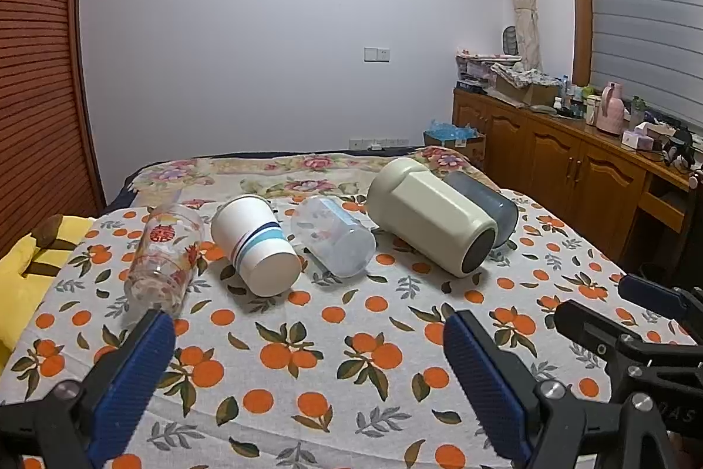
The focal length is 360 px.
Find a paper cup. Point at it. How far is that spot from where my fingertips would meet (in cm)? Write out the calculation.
Where the fingertips would meet: pixel (309, 308), depth ≈ 13.1 cm
Paper cup: pixel (258, 247), depth ≈ 30.9 cm
Forward = object depth - fingertip depth = 30.9 - 13.1 = 17.8 cm
Right of the fingertips ≈ -4.5 cm
Down from the fingertips ≈ -0.6 cm
Straight-line distance = √(forward² + right² + down²) = √(17.8² + (-4.5)² + (-0.6)²) = 18.4 cm
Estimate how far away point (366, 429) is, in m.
0.20
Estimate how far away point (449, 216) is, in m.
0.34
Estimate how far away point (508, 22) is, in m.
2.06
